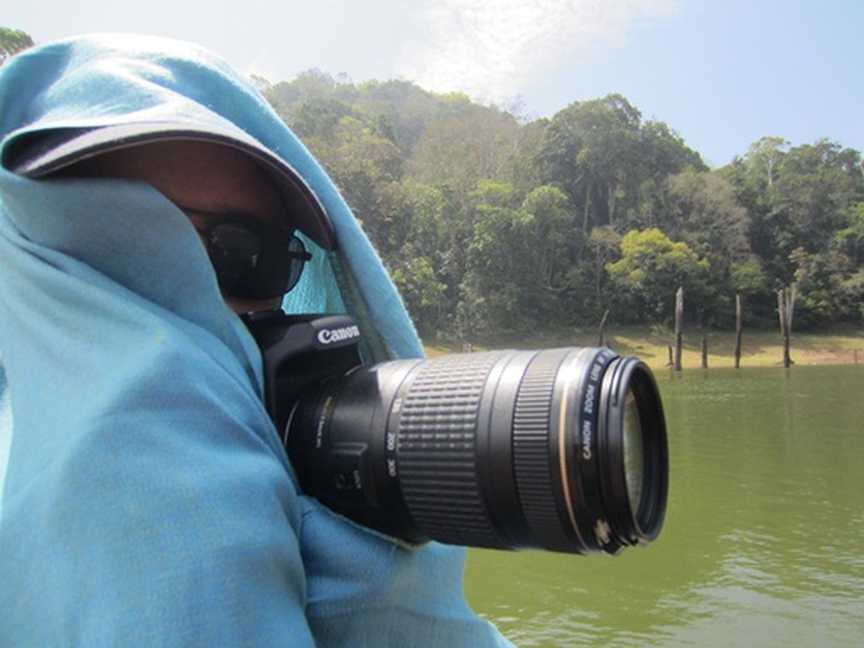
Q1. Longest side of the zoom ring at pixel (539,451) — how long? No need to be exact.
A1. 8 cm

